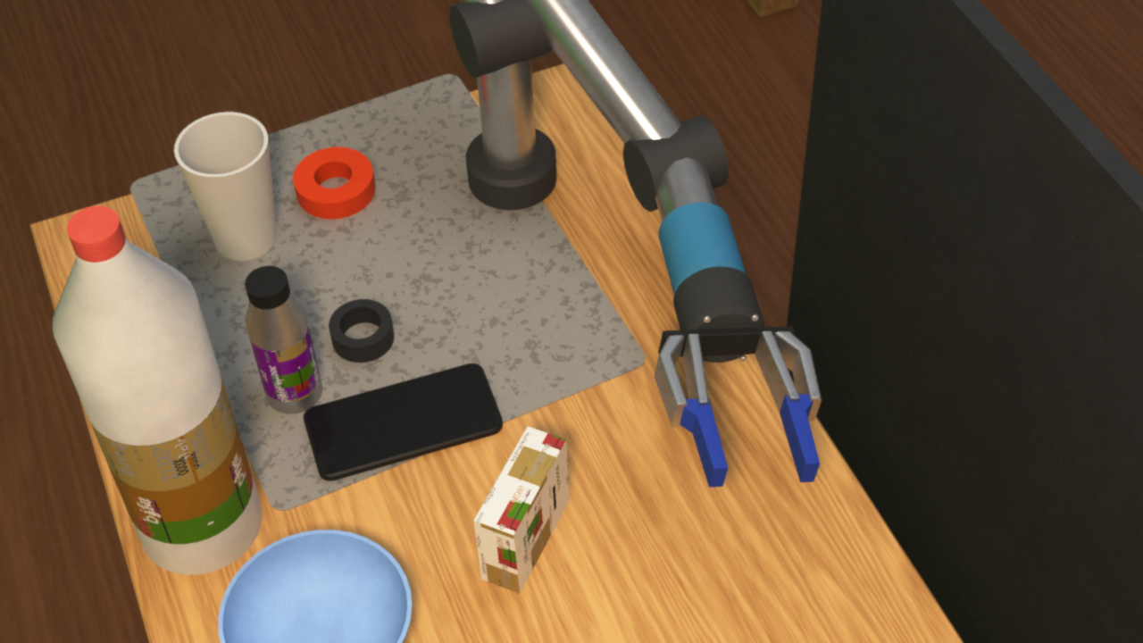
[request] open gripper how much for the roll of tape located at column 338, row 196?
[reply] Approximately 6.5 cm.
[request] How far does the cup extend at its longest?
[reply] About 11.9 cm, I think.
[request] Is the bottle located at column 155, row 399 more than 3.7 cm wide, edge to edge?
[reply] Yes.
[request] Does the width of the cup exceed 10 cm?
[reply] No.
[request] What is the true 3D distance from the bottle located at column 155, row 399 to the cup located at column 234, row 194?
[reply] Close to 30.8 cm.
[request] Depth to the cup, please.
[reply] About 128.5 cm from the camera.
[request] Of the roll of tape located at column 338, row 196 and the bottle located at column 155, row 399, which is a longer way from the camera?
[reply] The roll of tape, it's more distant.
